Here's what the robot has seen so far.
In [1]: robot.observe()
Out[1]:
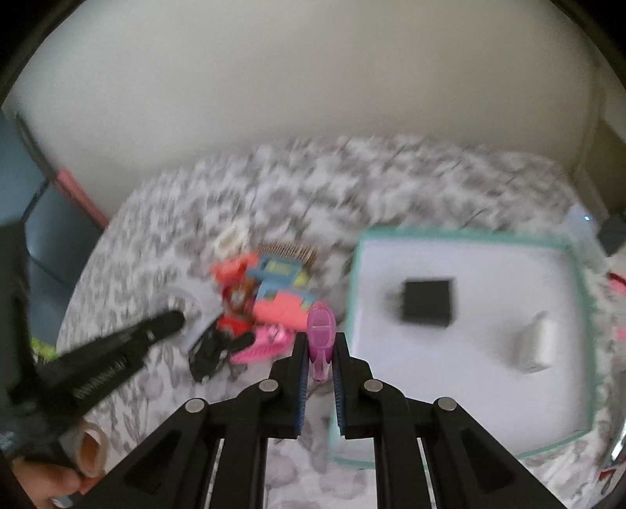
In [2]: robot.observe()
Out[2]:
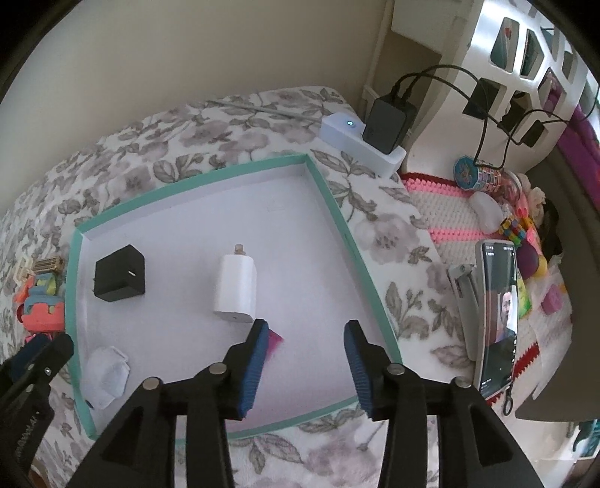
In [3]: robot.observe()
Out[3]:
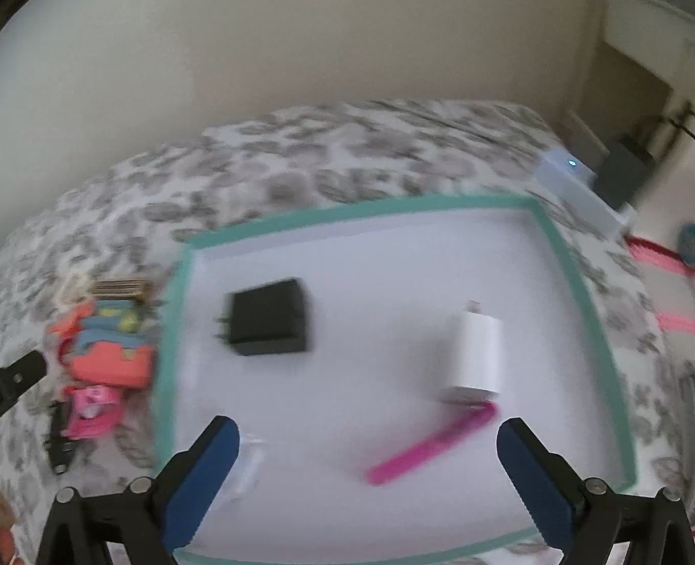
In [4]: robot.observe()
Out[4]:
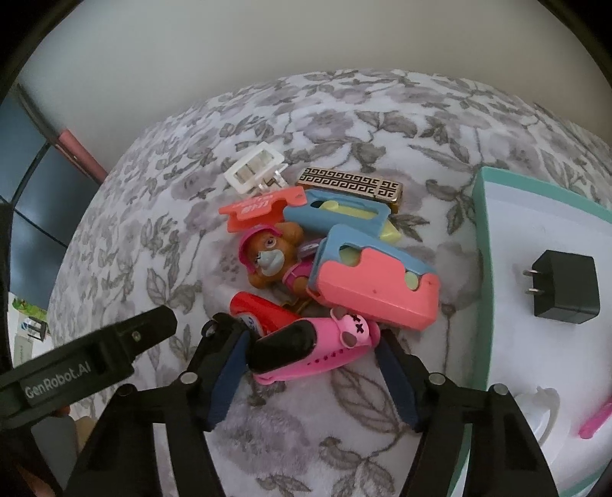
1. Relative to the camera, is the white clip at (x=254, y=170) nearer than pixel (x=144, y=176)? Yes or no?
yes
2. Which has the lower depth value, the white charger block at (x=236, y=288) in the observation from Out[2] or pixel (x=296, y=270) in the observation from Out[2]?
the white charger block at (x=236, y=288) in the observation from Out[2]
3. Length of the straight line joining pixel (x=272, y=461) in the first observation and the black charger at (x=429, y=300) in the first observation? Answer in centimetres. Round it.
22 cm
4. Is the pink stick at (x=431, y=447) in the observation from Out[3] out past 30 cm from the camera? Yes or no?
no
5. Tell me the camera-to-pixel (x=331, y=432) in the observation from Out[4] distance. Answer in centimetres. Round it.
11 cm
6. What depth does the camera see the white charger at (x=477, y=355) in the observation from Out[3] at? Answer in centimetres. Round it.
14 cm
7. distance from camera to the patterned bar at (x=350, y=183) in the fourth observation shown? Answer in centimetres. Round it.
16 cm
